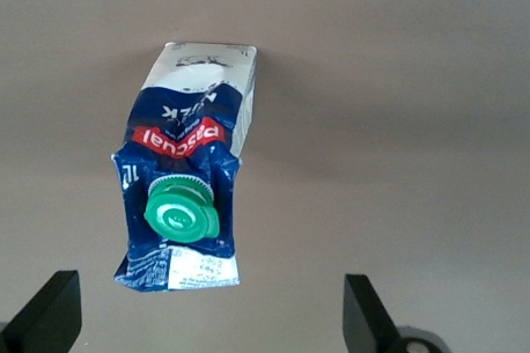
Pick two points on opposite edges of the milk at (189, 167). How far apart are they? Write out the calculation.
Actual size ~ 5.6 cm
Edges: (114, 161), (236, 171)
Size in pixels = sqrt((236 - 114)**2 + (171 - 161)**2) = 122 px
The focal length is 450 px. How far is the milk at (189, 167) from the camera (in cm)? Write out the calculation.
Distance from the camera = focal length * actual size / size in pixels = 450 * 5.6 / 122 = 20.7 cm
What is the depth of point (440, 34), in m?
0.357
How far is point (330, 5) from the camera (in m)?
0.350
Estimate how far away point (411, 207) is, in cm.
43.2
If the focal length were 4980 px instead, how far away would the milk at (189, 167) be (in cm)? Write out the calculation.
Distance from the camera = focal length * actual size / size in pixels = 4980 * 5.6 / 122 = 228.6 cm
